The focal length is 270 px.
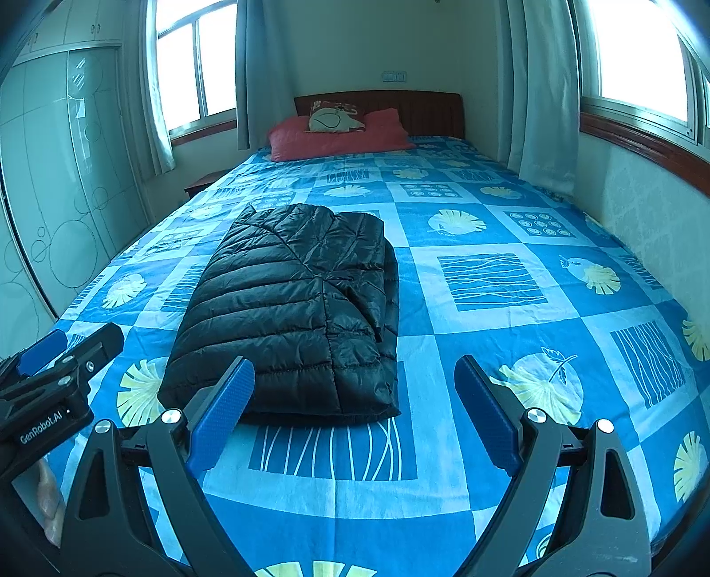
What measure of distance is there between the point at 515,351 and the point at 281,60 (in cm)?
203.1

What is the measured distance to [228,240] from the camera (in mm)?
409

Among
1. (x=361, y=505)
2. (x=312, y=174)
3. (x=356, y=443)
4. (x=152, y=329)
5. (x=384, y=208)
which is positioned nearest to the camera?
(x=361, y=505)

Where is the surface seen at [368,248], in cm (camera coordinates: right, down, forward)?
(1.6, -4.8, 34.4)

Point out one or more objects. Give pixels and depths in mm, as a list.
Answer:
- wooden headboard [417, 111]: 1565 mm

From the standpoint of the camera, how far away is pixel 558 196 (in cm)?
67.4

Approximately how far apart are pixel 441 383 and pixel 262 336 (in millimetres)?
196

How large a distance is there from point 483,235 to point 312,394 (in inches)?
19.49

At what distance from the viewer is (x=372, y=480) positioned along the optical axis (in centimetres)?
19.7

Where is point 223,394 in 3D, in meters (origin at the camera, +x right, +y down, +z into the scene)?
(-0.050, 0.041, 0.089)

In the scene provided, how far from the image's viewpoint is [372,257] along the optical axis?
1.077ft

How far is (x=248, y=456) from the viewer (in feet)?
0.71

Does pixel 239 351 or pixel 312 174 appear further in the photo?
pixel 312 174

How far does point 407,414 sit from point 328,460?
9.2cm

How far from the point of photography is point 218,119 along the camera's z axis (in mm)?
1715

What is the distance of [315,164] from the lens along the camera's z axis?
1.16 meters

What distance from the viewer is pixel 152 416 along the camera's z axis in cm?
24.0

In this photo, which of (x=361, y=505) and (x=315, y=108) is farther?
(x=315, y=108)
